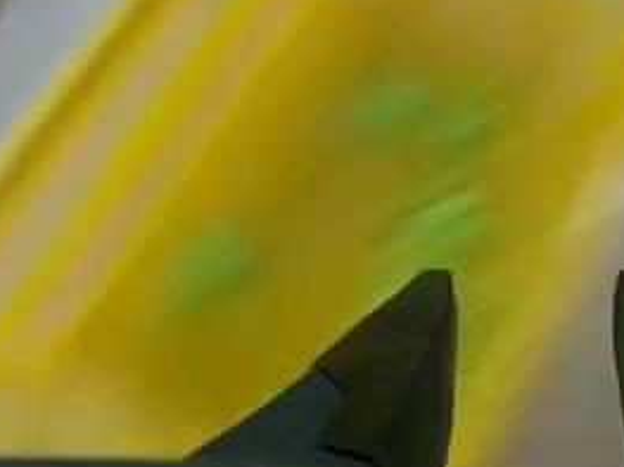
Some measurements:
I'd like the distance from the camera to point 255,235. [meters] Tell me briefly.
Point 255,235 lies at roughly 0.21 meters from the camera.
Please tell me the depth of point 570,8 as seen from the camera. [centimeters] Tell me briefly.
The distance from the camera to point 570,8 is 17 centimeters.
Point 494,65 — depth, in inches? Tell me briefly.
Looking through the camera, point 494,65 is about 8 inches away.
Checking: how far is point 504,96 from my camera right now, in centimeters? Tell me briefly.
The distance from the camera to point 504,96 is 20 centimeters.
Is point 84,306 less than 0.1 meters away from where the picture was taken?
No
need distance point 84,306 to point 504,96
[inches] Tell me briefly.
As the crow flies, point 84,306 to point 504,96 is 5 inches.
